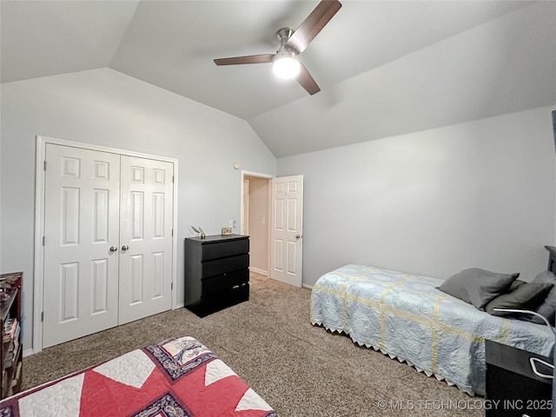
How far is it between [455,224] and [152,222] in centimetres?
372

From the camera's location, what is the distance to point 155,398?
2.89ft

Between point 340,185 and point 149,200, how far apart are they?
2805mm

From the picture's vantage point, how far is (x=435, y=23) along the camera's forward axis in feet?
5.74

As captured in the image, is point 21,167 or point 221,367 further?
point 21,167

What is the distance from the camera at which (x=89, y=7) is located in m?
1.50

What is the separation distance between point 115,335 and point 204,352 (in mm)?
1864

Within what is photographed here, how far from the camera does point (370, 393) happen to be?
1660 mm

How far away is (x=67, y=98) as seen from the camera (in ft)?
7.30

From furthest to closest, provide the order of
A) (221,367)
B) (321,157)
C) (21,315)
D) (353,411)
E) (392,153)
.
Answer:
(321,157)
(392,153)
(21,315)
(353,411)
(221,367)

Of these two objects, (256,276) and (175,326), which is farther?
(256,276)

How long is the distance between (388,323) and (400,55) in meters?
2.60

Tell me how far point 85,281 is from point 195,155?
1970 millimetres

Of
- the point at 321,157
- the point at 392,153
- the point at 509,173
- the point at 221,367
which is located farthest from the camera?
the point at 321,157

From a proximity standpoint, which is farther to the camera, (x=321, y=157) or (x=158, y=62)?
(x=321, y=157)

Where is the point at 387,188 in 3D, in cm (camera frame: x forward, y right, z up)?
(315, 156, 29)

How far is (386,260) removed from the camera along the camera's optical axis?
10.3 ft

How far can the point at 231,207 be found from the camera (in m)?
3.67

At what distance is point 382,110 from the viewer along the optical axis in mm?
2814

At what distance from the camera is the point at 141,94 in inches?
106

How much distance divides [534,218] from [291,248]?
305 cm

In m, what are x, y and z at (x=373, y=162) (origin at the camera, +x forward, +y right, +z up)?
(3.29, 1.43, 0.70)

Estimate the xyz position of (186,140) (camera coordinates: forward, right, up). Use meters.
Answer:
(3.11, -1.30, 0.96)
